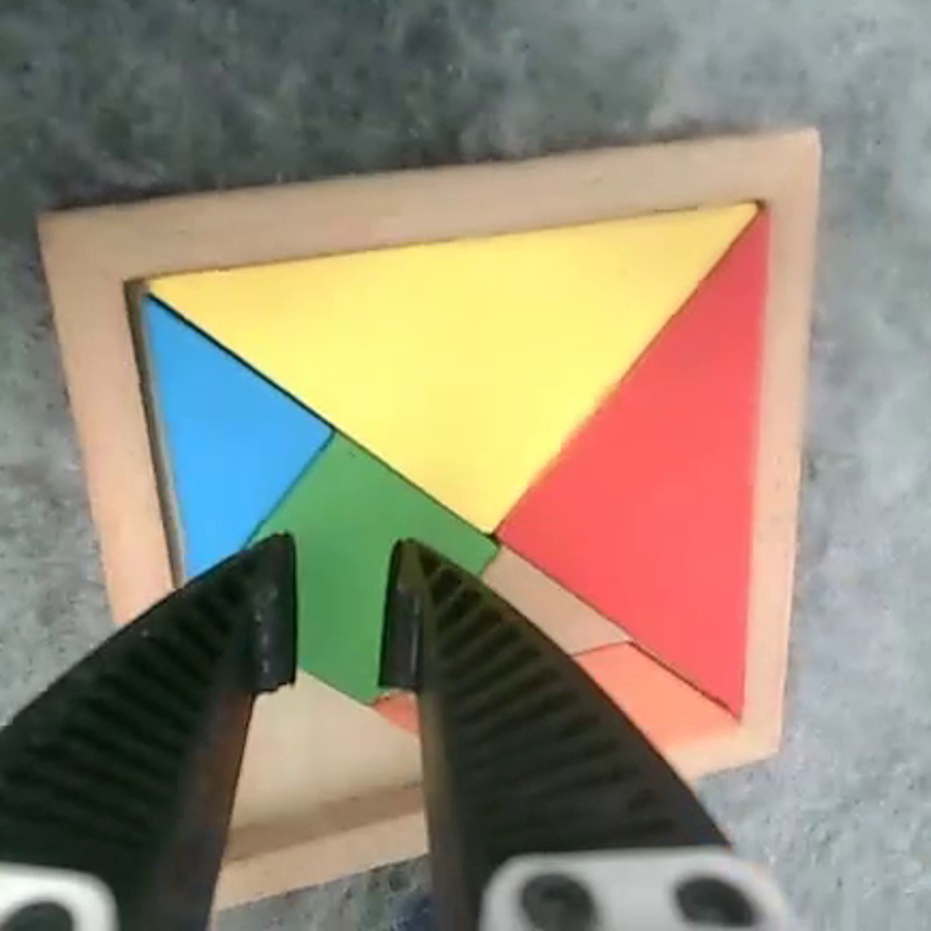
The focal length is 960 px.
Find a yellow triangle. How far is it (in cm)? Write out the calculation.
Pixel: (463, 354)
Opposite edges: (453, 242), (488, 529)
Apparent size = sqrt((488 - 453)^2 + (529 - 242)^2) = 289 px
Physical size ≈ 4.8 cm
Depth = focal length * physical size / apparent size = 960 * 4.8 / 289 = 15.9 cm
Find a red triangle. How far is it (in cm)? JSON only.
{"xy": [638, 519], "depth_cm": 16.9}
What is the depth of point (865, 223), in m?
0.17
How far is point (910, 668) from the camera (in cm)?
21.1
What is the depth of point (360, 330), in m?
0.15
